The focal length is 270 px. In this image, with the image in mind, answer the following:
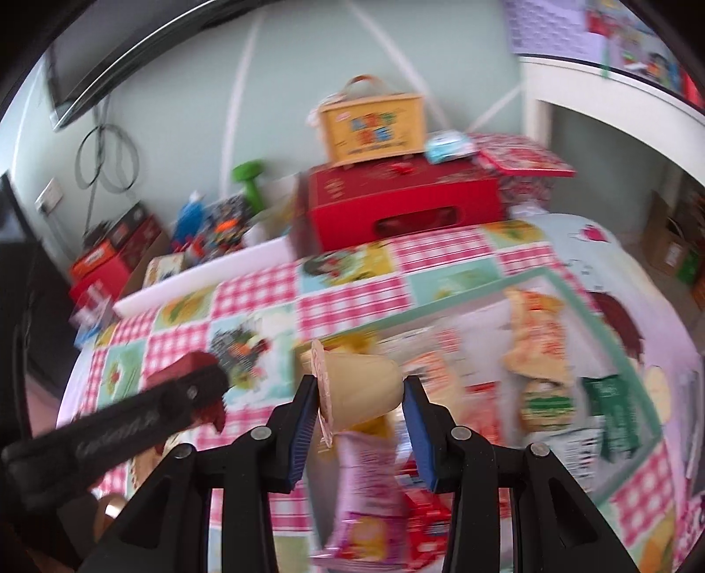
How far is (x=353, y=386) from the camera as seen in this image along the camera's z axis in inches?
4.39

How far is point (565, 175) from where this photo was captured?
371 mm

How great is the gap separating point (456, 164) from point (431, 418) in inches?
20.59

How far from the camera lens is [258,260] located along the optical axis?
0.382 meters

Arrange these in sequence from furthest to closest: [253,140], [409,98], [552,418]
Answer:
[253,140]
[409,98]
[552,418]

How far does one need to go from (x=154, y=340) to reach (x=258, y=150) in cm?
47.4

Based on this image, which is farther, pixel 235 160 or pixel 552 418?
pixel 235 160

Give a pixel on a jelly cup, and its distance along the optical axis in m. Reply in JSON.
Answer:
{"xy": [361, 388], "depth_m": 0.112}

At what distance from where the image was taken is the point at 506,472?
6.1 centimetres

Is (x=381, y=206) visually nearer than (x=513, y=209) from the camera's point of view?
Yes

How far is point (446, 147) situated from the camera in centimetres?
44.2

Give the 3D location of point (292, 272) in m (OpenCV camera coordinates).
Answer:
(-0.085, -0.051, 0.348)

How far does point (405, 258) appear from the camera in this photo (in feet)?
1.064

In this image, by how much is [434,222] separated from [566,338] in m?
0.290

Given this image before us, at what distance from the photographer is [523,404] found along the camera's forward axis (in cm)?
17.6

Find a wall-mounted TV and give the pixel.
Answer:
(132, 57)

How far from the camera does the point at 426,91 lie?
1.522 feet

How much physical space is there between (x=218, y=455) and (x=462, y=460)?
0.074m

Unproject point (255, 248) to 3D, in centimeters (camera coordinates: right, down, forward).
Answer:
(-15.0, -9.2, 37.3)
